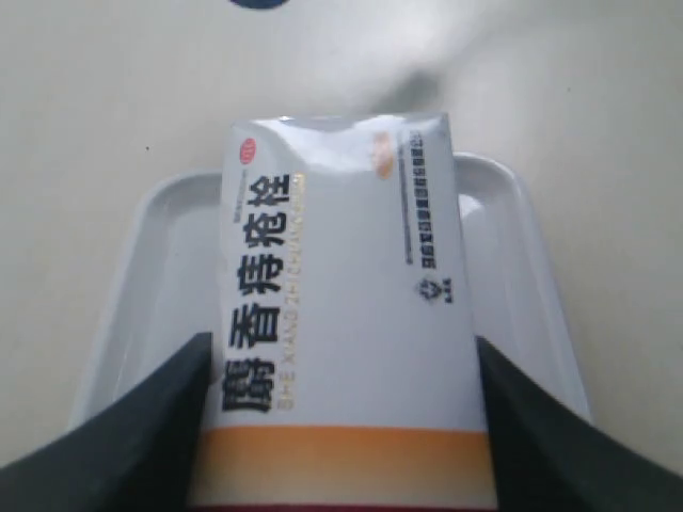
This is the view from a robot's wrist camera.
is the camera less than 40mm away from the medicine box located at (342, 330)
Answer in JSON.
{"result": false}
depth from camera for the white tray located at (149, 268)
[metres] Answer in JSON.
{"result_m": 0.257}
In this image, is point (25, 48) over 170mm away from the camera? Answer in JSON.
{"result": true}
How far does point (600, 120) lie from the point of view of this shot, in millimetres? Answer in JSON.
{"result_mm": 286}
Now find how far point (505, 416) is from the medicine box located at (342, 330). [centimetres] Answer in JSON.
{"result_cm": 3.2}
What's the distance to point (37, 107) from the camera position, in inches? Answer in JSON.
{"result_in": 13.9}
